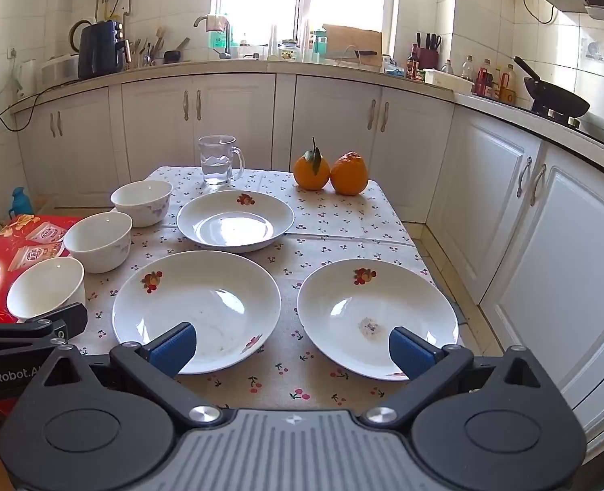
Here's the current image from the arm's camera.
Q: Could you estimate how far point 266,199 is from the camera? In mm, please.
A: 516 mm
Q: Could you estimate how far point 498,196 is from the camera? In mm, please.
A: 915 mm
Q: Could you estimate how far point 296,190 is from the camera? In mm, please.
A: 632 mm
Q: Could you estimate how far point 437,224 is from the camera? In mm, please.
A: 1415 mm
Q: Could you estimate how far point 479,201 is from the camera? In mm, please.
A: 1043 mm
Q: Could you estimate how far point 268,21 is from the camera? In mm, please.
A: 1418 mm
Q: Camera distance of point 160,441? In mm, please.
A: 42 mm
